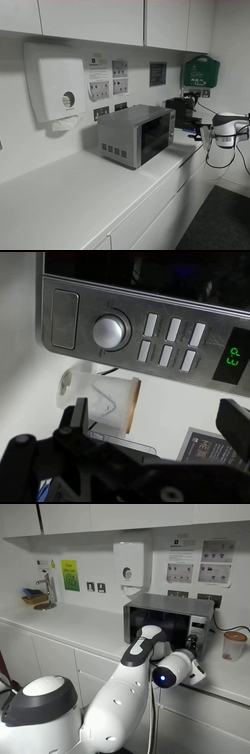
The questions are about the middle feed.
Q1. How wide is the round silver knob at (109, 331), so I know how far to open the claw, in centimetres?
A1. 3.0 cm

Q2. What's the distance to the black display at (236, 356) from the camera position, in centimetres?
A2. 22.6 cm

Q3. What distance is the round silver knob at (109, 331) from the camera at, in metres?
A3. 0.232 m

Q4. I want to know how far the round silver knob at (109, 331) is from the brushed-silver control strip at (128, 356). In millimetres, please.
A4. 33 mm

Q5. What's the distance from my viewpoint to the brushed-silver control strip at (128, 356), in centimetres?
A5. 24.9 cm

